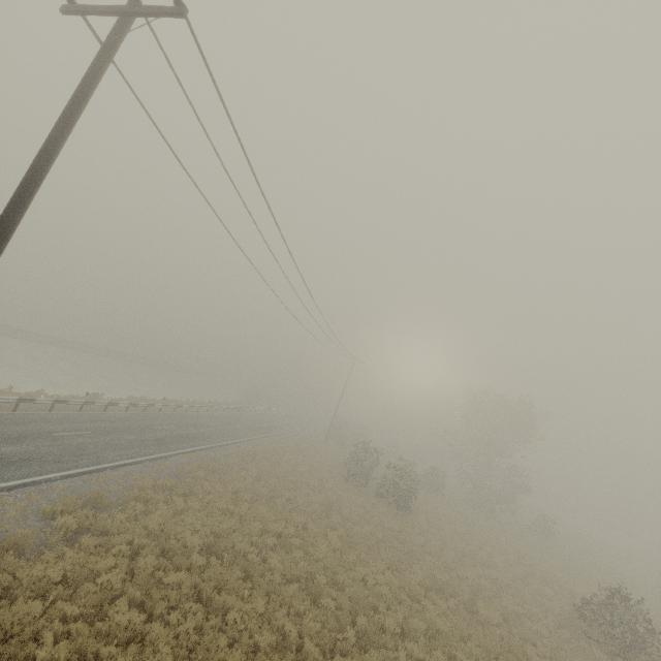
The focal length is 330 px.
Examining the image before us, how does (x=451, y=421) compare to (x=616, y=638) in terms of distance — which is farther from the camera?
(x=451, y=421)

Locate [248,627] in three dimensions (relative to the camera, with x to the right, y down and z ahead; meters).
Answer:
(-2.21, 8.00, 8.91)

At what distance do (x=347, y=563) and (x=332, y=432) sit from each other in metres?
33.7

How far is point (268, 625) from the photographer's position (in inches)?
380

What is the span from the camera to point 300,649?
9078mm

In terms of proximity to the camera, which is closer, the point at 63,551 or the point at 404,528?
the point at 63,551

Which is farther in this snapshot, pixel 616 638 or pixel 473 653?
pixel 616 638

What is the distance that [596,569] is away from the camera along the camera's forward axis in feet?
89.8

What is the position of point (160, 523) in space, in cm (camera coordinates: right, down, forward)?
(-634, 719, 1234)

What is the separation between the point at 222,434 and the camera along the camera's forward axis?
29.0m

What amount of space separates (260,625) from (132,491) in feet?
27.5

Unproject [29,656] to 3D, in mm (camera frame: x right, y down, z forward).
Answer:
(-5918, 6405, 6496)

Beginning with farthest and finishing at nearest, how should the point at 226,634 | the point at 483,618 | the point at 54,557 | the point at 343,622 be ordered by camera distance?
1. the point at 483,618
2. the point at 343,622
3. the point at 54,557
4. the point at 226,634

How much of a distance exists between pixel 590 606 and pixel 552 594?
3.42 metres

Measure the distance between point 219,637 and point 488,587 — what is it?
48.9 feet

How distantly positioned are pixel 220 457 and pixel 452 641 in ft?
54.8

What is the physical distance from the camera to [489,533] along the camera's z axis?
26250 mm

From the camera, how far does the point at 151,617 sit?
8508 millimetres

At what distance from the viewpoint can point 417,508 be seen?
1029 inches

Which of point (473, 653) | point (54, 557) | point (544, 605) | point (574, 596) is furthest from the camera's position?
point (574, 596)

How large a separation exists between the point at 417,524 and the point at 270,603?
1489 cm
